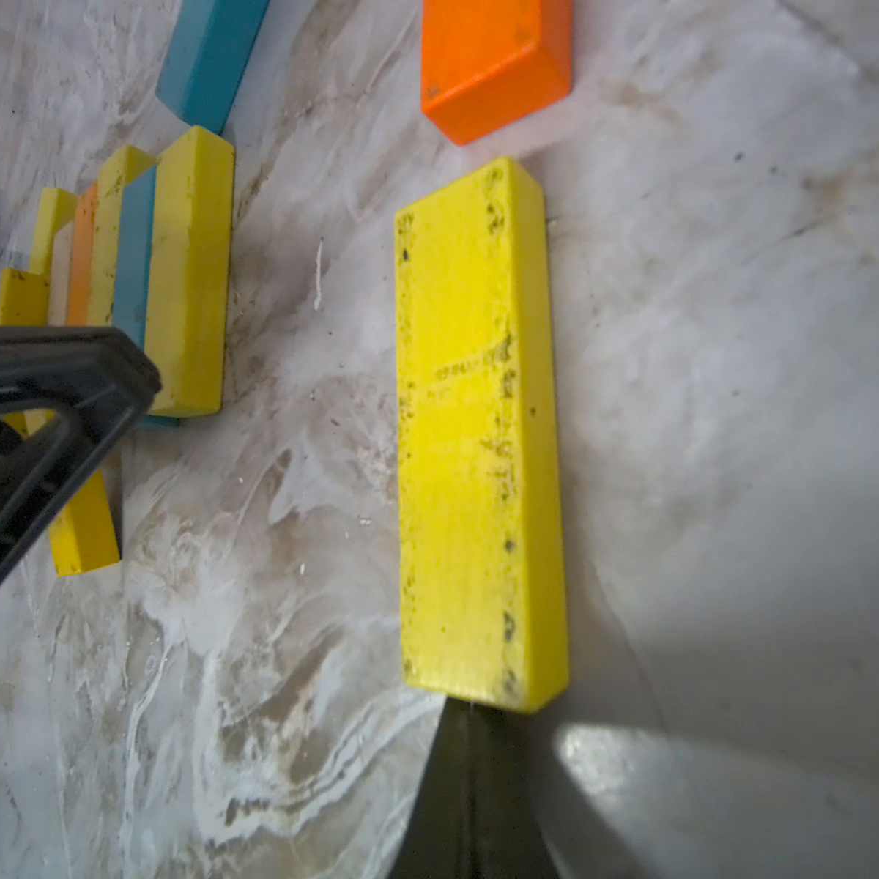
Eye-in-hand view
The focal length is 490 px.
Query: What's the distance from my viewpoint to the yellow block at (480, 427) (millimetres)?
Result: 86
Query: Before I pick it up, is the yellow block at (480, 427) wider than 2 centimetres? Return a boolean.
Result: True
